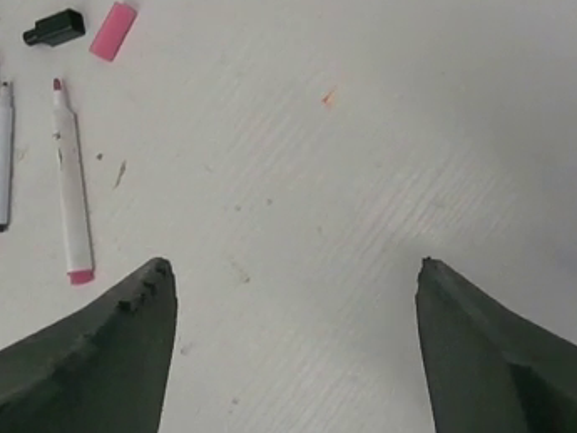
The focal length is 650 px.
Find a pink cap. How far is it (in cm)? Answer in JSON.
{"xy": [112, 32], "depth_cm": 34.3}
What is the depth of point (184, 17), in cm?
33.7
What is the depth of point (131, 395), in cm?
10.8
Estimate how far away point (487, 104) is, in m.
0.286
